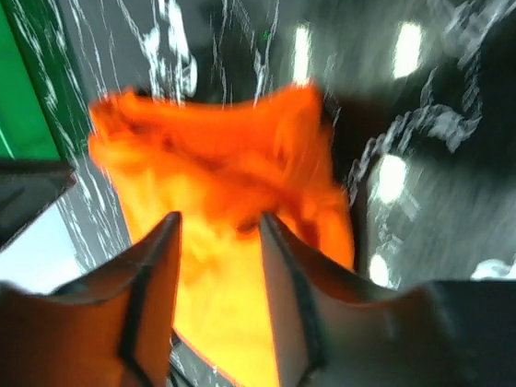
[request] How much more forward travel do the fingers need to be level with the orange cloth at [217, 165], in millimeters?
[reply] 47 mm
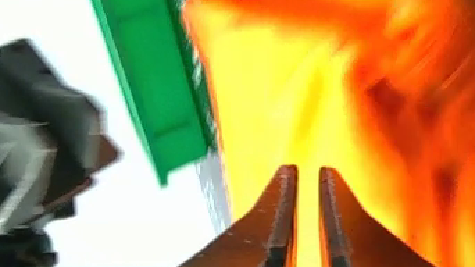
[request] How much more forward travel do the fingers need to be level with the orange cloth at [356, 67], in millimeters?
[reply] 8 mm
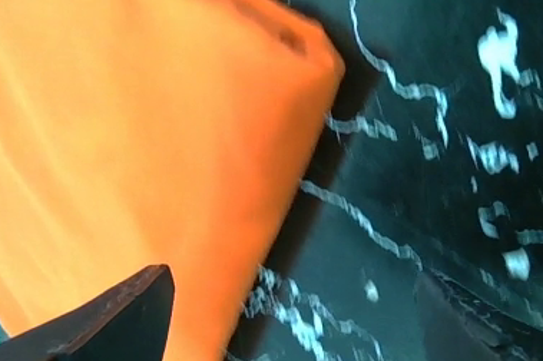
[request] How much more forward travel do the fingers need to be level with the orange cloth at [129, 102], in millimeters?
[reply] 64 mm
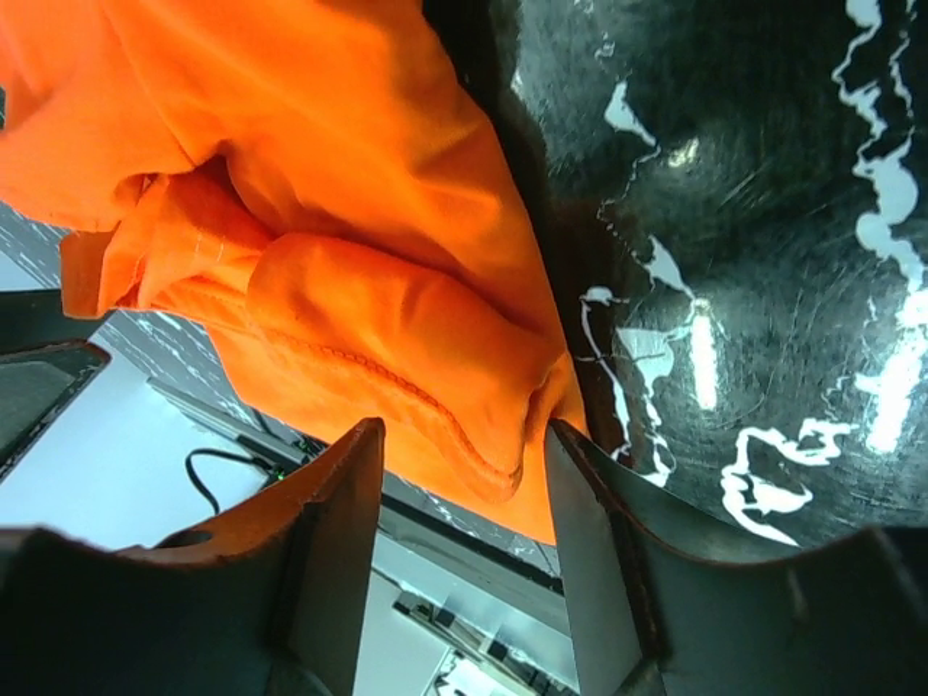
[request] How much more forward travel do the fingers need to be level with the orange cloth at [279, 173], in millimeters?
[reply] 48 mm
